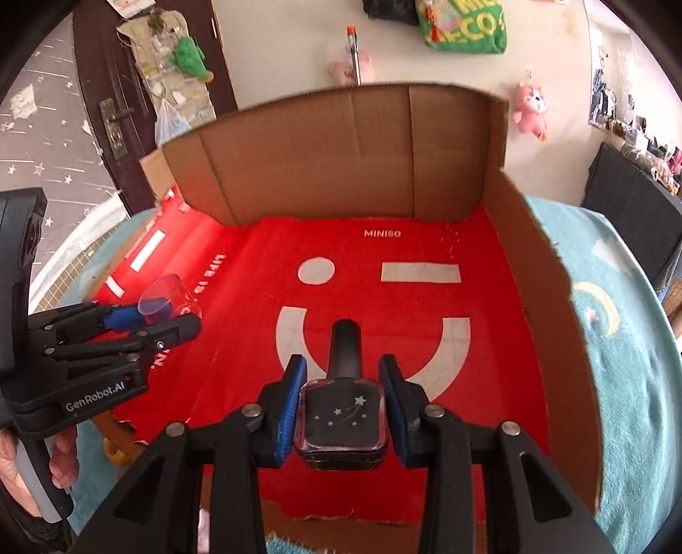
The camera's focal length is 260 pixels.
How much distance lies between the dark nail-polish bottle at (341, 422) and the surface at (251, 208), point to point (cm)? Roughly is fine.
approx 26 cm
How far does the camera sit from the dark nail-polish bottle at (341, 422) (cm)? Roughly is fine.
It's about 8 cm away.
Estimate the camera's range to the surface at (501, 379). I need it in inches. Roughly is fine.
I'd say 5 in.
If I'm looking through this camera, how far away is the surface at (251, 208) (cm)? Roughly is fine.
28 cm.
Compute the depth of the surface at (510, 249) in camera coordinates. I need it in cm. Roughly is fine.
Looks like 16 cm.
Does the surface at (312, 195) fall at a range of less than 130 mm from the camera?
no
